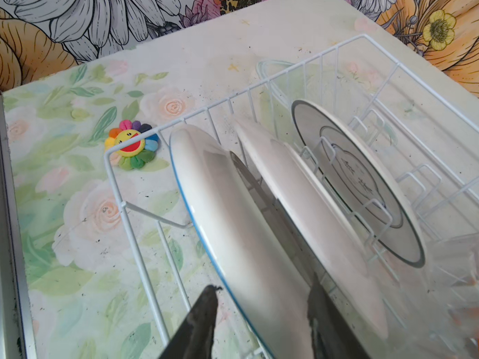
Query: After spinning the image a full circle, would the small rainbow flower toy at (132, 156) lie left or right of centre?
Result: left
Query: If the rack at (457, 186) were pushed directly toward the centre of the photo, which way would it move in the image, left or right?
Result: left
